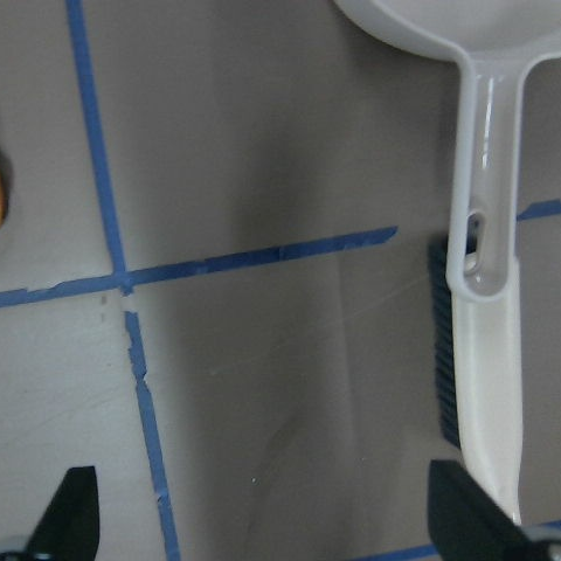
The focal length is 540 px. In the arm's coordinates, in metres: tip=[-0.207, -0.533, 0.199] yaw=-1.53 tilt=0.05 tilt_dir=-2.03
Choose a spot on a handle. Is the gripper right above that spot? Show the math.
Handle: at (485, 181)
Spot straight below the gripper: (224, 325)
Error right in the picture ≈ 0.136 m
Error up in the picture ≈ 0.090 m
Picture right, in the arm's axes = (cos(yaw), sin(yaw)) = (cos(-1.53), sin(-1.53)) = (0.041, -0.999)
Picture up, in the arm's axes = (-sin(yaw), cos(yaw)) = (0.999, 0.041)
Move = error right * picture right + error up * picture up = 0.136 * (0.041, -0.999) + 0.090 * (0.999, 0.041) = (0.095, -0.132) m
New position = tip + move = (-0.207, -0.533) + (0.095, -0.132) = (-0.112, -0.665) m
Length of the move = sqrt(0.095^2 + (-0.132)^2) = 0.163 m
Lined up (within 0.02 m)? 0.163 >= 0.02, so no
